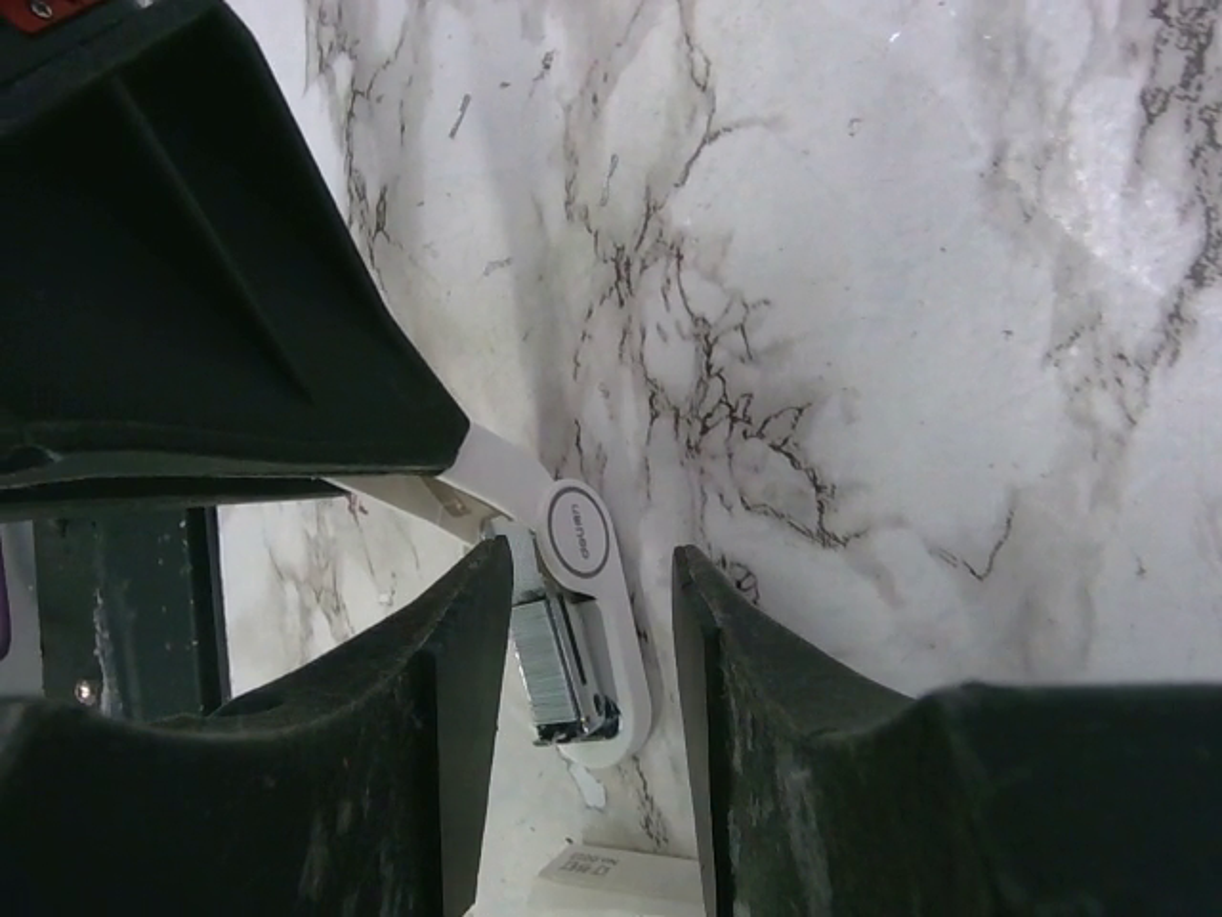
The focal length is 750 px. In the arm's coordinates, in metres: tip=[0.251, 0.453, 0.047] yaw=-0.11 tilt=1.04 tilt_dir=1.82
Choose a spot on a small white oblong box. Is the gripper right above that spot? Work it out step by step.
Small white oblong box: pixel (587, 879)
Where the gripper would land: (660, 554)
Offset right in the picture: about -0.013 m
Offset up in the picture: about -0.073 m
Picture right, in the arm's axes = (cos(yaw), sin(yaw)) = (cos(-0.11), sin(-0.11)) = (0.994, -0.110)
Picture up, in the arm's axes = (-sin(yaw), cos(yaw)) = (0.110, 0.994)
Move = offset right * picture right + offset up * picture up = -0.013 * (0.994, -0.110) + (-0.073) * (0.110, 0.994) = (-0.021, -0.071) m
Target = tip + move = (0.251, 0.453) + (-0.021, -0.071) = (0.230, 0.382) m
Distance to move = sqrt((-0.021)^2 + (-0.071)^2) = 0.074 m
Lined up (within 0.02 m)? 0.074 >= 0.02, so no
